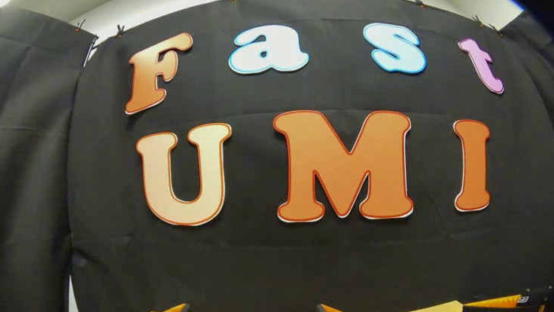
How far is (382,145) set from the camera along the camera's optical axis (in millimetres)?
614

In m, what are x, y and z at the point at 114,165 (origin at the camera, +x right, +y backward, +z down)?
(-0.550, -0.687, 0.010)

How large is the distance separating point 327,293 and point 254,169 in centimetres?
44.2

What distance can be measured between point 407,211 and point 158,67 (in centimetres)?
95.9

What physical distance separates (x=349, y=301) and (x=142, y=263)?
669 mm

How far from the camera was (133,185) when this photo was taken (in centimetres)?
68.3

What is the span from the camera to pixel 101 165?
676 millimetres

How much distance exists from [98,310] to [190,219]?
1.985 ft

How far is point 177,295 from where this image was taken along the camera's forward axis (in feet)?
1.93

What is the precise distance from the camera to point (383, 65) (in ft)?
2.22

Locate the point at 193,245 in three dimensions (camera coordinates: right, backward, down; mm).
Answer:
(-242, -618, 287)

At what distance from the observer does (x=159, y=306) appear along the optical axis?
22.93 inches

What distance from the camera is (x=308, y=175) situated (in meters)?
0.61

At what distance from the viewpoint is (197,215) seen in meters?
0.63

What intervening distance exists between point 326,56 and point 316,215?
1.783ft

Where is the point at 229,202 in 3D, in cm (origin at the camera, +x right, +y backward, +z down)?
(-12.9, -62.7, 14.0)

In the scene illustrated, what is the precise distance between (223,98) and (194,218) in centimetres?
40.6

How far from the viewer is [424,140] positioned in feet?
2.01
